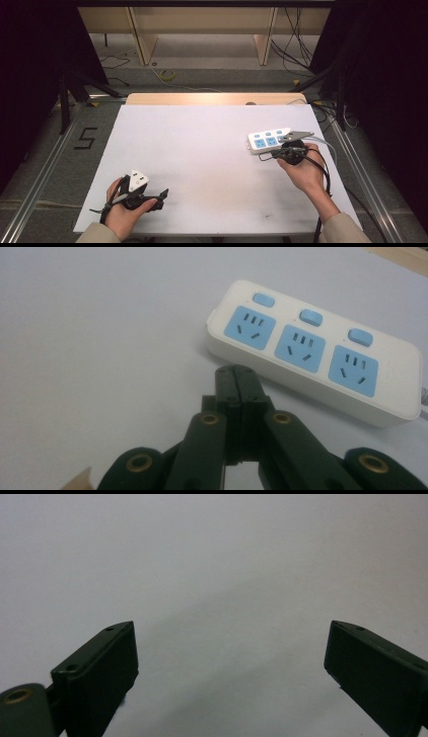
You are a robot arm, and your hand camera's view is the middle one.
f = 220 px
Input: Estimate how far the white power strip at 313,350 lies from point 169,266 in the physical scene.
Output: around 17.5 cm
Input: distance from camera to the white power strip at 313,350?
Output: around 16.8 cm
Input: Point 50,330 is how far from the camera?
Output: around 19.8 cm
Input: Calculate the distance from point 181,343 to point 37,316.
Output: around 13.8 cm
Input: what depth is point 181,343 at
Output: around 19.9 cm
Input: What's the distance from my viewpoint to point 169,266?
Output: around 24.0 cm
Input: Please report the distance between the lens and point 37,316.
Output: around 20.4 cm
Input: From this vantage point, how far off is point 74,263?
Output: around 23.4 cm
